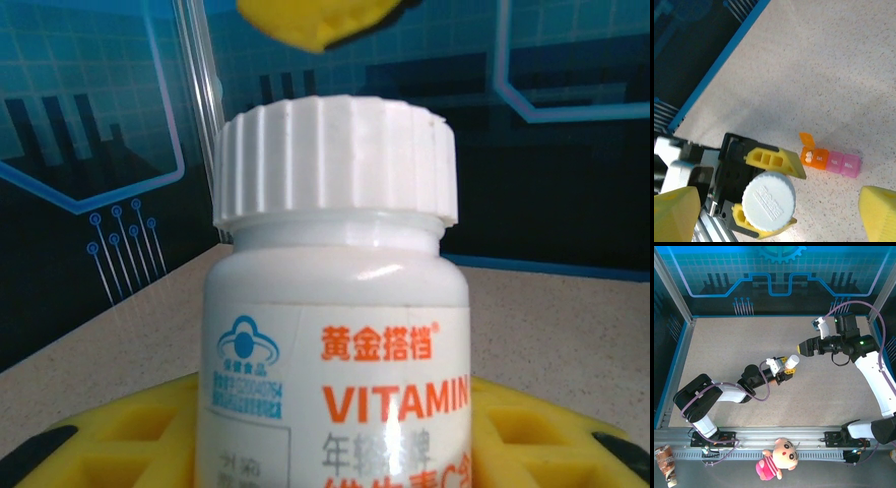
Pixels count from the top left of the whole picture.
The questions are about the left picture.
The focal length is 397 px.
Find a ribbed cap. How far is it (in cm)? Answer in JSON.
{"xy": [336, 157], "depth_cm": 4.9}
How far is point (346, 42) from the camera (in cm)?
15.4
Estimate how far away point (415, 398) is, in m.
0.046
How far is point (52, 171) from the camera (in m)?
0.521
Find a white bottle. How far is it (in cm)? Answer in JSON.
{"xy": [336, 305], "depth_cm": 4.5}
